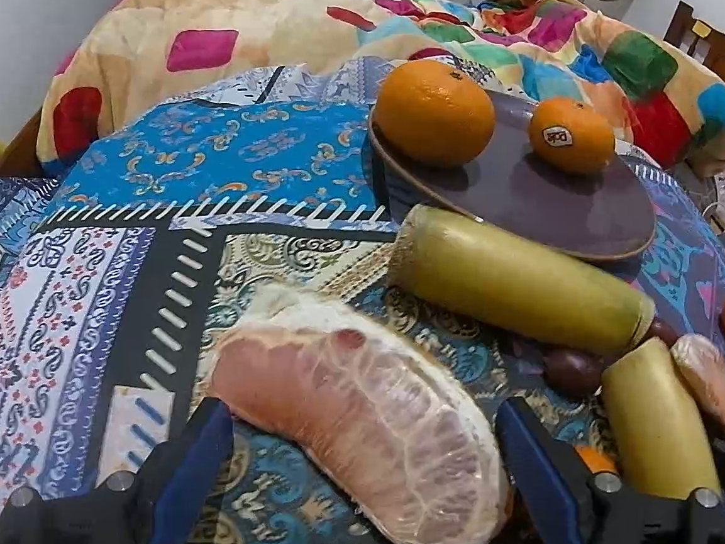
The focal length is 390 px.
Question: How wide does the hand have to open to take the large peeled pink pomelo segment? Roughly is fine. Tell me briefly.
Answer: Maybe 49 millimeters.

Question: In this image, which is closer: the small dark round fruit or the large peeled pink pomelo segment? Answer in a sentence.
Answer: It looks like the large peeled pink pomelo segment is nearer.

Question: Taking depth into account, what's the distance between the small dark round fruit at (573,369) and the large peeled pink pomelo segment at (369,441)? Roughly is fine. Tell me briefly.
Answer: approx 87 millimeters

